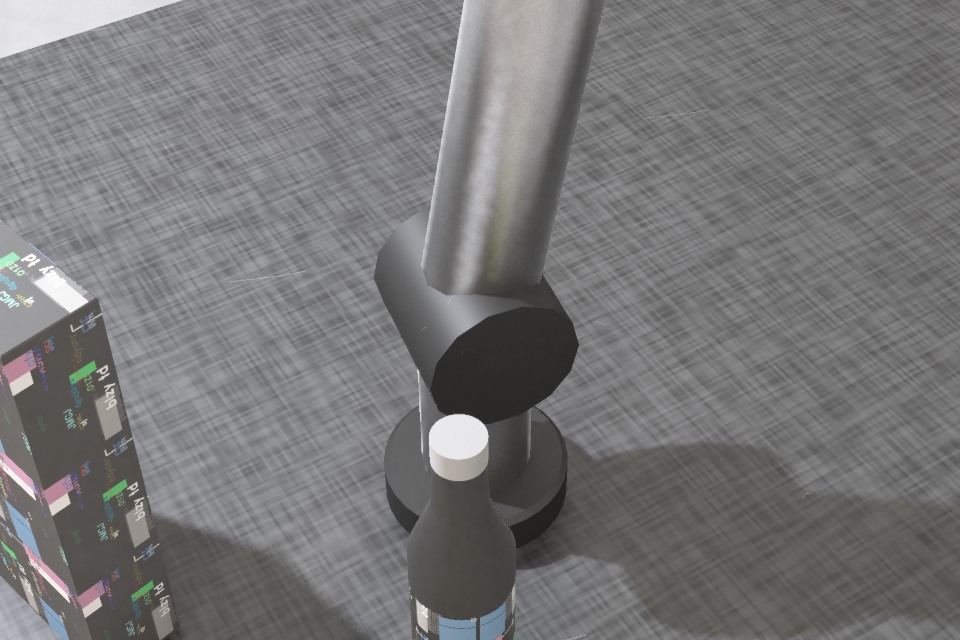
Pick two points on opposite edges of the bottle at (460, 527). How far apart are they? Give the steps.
Actual span ≈ 5.0 cm
Edges: (414, 527), (508, 527)
Span in the image = 508 - 414 = 94 px
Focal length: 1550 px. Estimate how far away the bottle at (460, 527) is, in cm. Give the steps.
Distance = focal length * actual span / span in the image = 1550 * 5.0 / 94 = 82.4 cm
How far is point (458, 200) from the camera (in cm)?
84.9
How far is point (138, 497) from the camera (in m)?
0.879
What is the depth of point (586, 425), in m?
1.094
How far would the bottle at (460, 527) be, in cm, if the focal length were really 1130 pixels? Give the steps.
Distance = focal length * actual span / span in the image = 1130 * 5.0 / 94 = 60.1 cm
